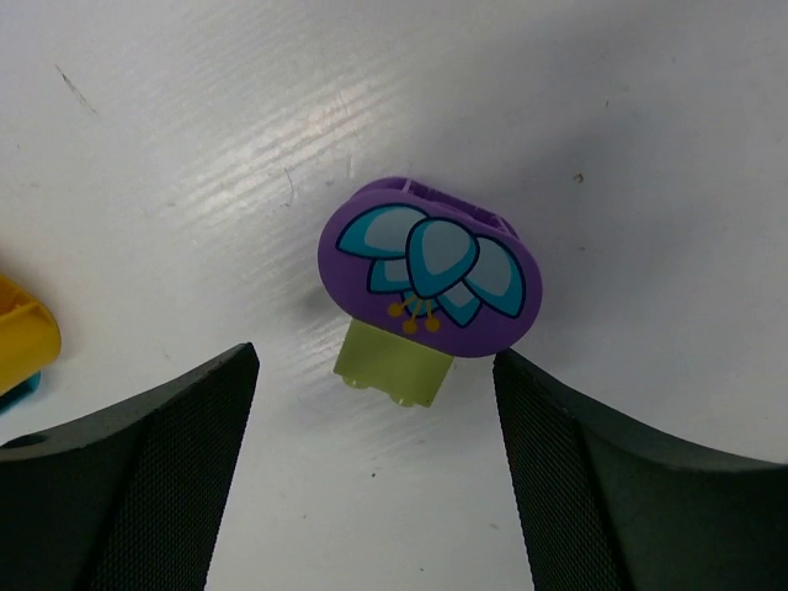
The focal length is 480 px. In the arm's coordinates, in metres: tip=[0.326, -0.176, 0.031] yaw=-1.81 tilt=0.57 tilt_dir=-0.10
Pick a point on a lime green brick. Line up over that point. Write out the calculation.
Lime green brick: at (394, 365)
Going straight down, the gripper lands at: (373, 355)
Offset right in the image ≈ 0.007 m
Offset up in the image ≈ 0.000 m
Image right, in the arm's axes = (cos(yaw), sin(yaw)) = (cos(-1.81), sin(-1.81)) = (-0.237, -0.972)
Image up, in the arm's axes = (-sin(yaw), cos(yaw)) = (0.972, -0.237)
Move = offset right × image right + offset up × image up = 0.007 × (-0.237, -0.972) + 0.000 × (0.972, -0.237) = (-0.002, -0.007) m
Goal = tip + move = (0.326, -0.176) + (-0.002, -0.007) = (0.324, -0.183) m
Length of the move = √((-0.002)² + (-0.007)²) = 0.007 m
Lined up before moving (within 0.02 m)? 0.007 < 0.02, so yes
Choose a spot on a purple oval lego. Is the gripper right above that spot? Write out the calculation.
Purple oval lego: at (432, 265)
Going straight down, the gripper lands at: (373, 355)
Offset right in the image ≈ 0.017 m
Offset up in the image ≈ 0.031 m
Image right, in the arm's axes = (cos(yaw), sin(yaw)) = (cos(-1.81), sin(-1.81)) = (-0.237, -0.972)
Image up, in the arm's axes = (-sin(yaw), cos(yaw)) = (0.972, -0.237)
Move = offset right × image right + offset up × image up = 0.017 × (-0.237, -0.972) + 0.031 × (0.972, -0.237) = (0.026, -0.024) m
Goal = tip + move = (0.326, -0.176) + (0.026, -0.024) = (0.352, -0.200) m
Length of the move = √(0.026² + (-0.024)²) = 0.035 m
Lined up (within 0.02 m)? 0.035 ≥ 0.02, so no
